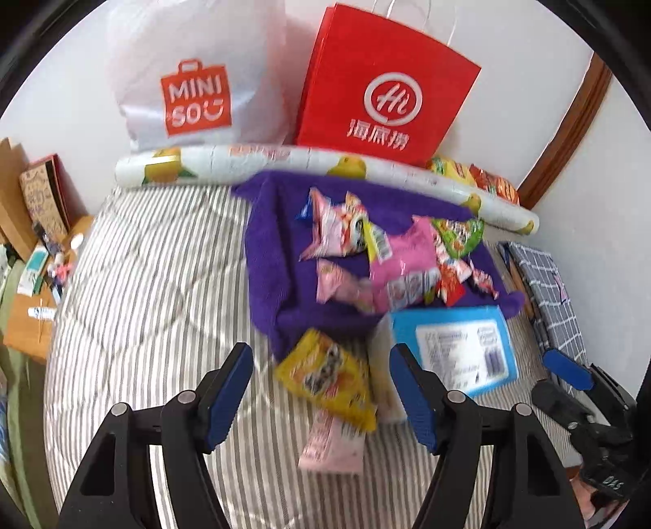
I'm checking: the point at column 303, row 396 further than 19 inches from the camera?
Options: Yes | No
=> No
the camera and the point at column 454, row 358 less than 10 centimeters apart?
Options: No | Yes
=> No
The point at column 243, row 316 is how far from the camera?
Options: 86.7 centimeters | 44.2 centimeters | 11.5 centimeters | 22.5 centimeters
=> 22.5 centimeters
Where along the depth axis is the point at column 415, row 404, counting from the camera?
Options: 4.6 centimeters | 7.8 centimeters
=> 7.8 centimeters
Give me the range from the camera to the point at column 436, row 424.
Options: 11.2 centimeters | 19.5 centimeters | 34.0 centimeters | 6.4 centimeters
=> 6.4 centimeters
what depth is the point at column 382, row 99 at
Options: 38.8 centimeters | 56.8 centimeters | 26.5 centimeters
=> 26.5 centimeters
